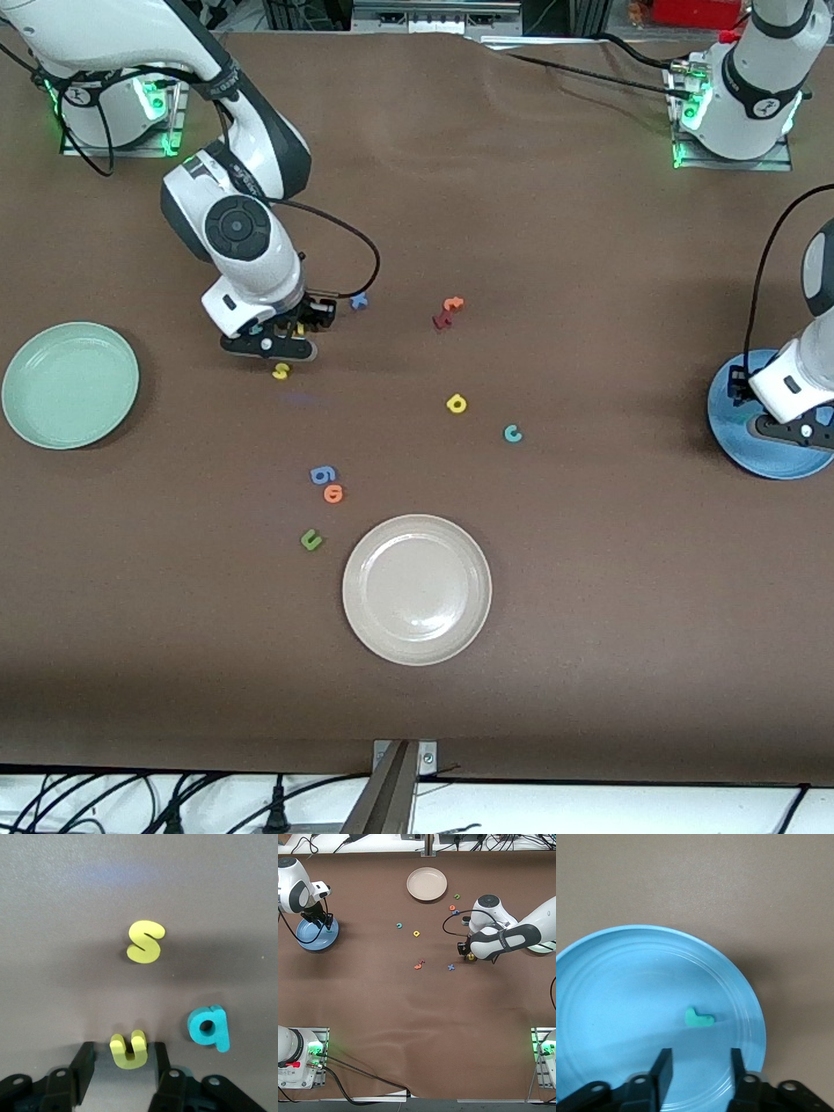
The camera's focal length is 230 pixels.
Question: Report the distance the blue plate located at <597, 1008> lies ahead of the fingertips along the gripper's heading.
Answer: About 3.8 centimetres.

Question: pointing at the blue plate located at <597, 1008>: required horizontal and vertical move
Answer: Left by 9.5 centimetres, then up by 3.0 centimetres.

